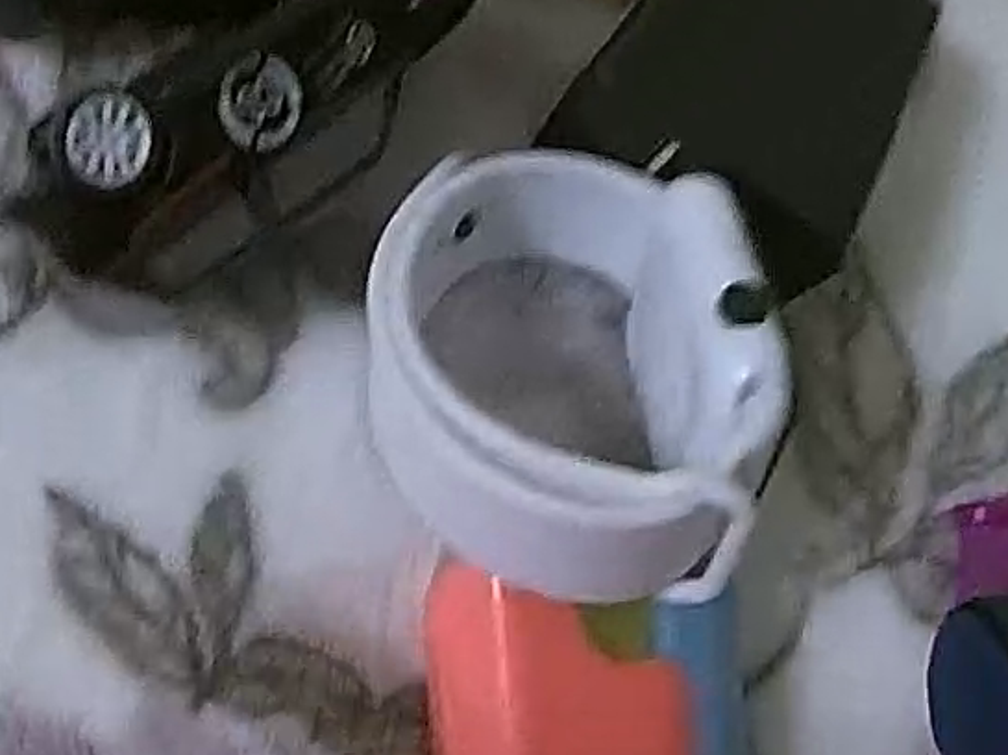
After mirroring the image horizontally, which of the two has the smaller x coordinate, the white watch near (563, 524) or the toy car near (141, 156)?
the white watch
Viewing this photo on a small screen that starts at the top and scrolls down, which of the white watch near (563, 524) or the toy car near (141, 156) comes into view last?
the white watch
Would pushing the toy car near (141, 156) toward the white watch near (563, 524) send it rightward in this image?
yes
